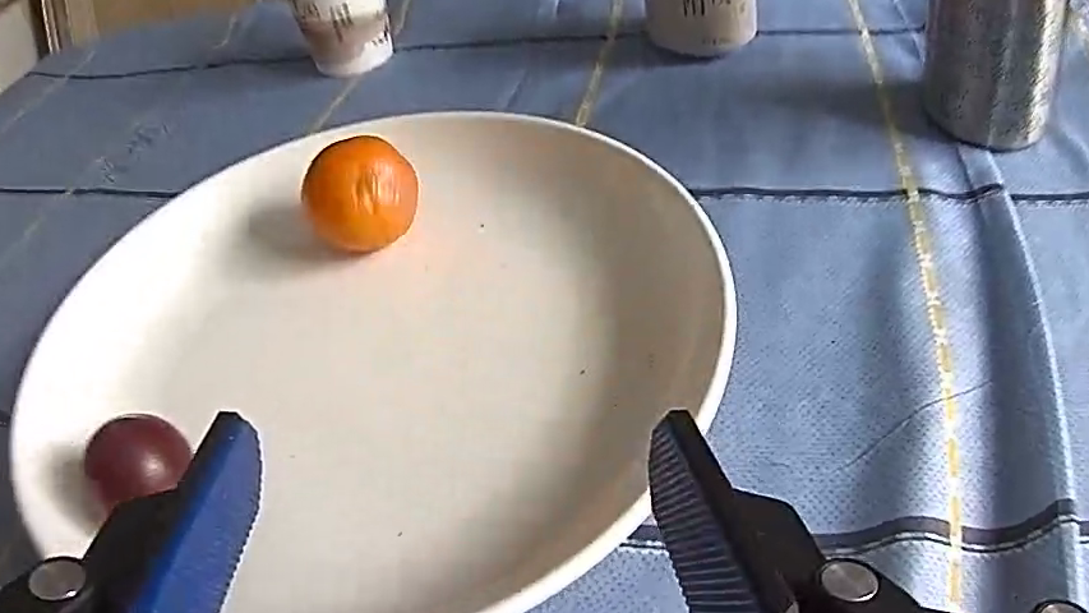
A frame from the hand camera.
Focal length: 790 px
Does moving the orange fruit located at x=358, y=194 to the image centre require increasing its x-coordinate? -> yes
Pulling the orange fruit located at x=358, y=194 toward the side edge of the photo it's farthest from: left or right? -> right
